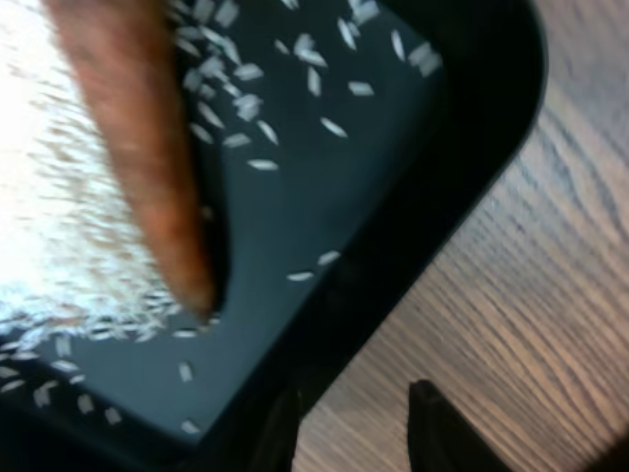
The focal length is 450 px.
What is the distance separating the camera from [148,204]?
0.391 ft

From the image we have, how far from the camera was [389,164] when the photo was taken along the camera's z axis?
124mm

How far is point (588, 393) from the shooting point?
139 mm

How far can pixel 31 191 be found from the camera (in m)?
0.14

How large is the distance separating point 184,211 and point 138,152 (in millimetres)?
18

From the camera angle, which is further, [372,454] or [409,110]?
[372,454]

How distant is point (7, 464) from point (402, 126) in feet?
0.53

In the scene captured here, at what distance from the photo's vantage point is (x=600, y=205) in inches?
4.89

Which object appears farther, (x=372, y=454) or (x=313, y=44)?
(x=372, y=454)

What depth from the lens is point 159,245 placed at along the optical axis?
12.5cm

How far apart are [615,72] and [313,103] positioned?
0.08 metres

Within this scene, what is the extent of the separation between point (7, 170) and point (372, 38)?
10.9 centimetres

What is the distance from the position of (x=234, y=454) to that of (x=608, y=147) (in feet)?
0.41

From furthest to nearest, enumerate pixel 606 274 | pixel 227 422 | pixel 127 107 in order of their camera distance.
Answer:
pixel 227 422 → pixel 606 274 → pixel 127 107

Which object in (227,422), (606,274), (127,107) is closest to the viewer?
(127,107)

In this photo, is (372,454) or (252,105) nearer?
(252,105)

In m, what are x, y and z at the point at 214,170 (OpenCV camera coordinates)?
(-0.027, -0.018, 0.129)

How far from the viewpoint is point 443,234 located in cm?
12.8

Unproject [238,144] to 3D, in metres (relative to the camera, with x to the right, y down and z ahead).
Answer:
(-0.021, -0.025, 0.126)

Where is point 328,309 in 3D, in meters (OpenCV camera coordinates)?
(0.004, 0.022, 0.136)

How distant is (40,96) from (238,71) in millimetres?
55

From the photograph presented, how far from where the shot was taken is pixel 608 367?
5.37 inches

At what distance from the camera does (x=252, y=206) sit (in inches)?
5.13
